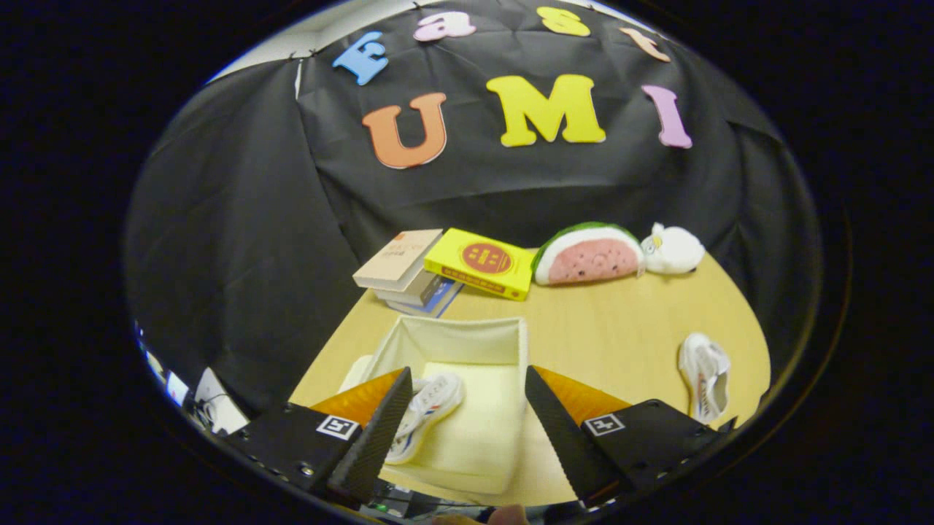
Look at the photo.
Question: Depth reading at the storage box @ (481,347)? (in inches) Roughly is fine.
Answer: 14 in

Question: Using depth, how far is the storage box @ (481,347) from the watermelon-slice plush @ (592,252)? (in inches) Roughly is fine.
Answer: 14 in

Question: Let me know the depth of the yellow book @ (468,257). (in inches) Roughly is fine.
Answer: 23 in

